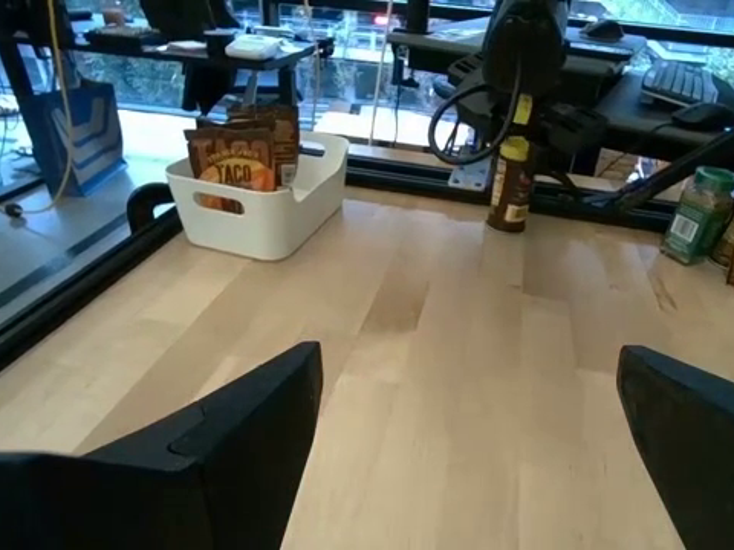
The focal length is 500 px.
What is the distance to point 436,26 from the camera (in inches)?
41.27

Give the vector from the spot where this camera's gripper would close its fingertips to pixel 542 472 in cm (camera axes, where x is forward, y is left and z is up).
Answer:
(20.8, -9.6, -11.1)

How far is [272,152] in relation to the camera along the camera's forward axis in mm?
514

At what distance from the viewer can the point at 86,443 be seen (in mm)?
335

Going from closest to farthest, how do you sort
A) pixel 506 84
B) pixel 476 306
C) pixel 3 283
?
1. pixel 506 84
2. pixel 476 306
3. pixel 3 283

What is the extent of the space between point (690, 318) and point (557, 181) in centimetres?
30.2

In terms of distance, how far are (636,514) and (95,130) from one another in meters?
3.033

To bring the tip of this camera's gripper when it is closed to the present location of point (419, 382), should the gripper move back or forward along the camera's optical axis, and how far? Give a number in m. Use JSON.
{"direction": "forward", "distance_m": 0.278}

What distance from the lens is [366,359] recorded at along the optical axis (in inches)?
16.05

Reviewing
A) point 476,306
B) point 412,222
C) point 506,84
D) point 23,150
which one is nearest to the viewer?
point 506,84

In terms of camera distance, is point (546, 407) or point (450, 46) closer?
point (546, 407)

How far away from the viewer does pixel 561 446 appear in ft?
1.095

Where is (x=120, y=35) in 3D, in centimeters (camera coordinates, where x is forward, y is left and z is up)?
(197.7, 93.6, 91.3)

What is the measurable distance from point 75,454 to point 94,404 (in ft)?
0.142

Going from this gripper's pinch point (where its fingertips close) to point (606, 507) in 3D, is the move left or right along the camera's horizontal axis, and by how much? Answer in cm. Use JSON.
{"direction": "right", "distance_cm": 13.0}

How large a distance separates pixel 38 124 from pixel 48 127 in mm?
45

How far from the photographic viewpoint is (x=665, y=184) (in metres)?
0.589

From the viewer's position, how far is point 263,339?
0.427 meters

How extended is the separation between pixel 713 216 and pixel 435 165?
388mm

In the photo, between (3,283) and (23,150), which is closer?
(3,283)

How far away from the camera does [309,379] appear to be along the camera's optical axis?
0.318 feet

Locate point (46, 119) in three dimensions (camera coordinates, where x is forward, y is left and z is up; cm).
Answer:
(254.3, 154.6, 75.3)

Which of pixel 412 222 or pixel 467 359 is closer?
pixel 467 359

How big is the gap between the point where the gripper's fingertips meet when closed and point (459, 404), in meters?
0.276

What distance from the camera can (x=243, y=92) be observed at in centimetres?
281.8

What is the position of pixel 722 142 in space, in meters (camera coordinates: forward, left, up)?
(0.547, -0.421, 0.157)
